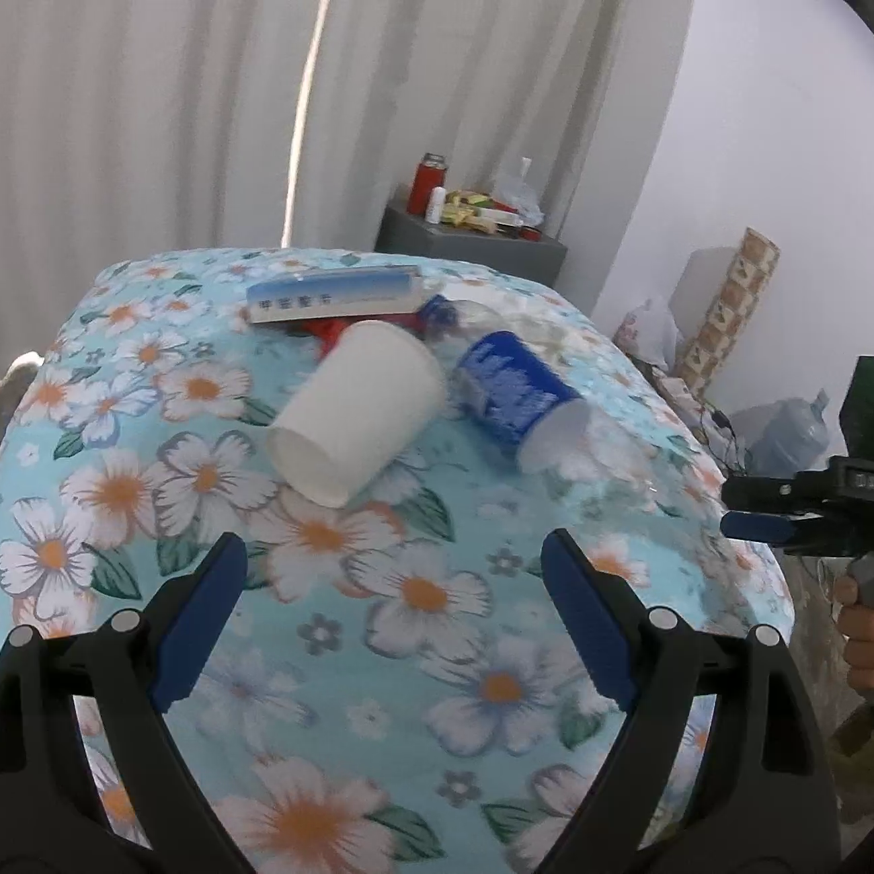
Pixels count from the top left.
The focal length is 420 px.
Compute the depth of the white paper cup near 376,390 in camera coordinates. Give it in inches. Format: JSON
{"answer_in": 7.8}
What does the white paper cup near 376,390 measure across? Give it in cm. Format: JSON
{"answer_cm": 5.8}
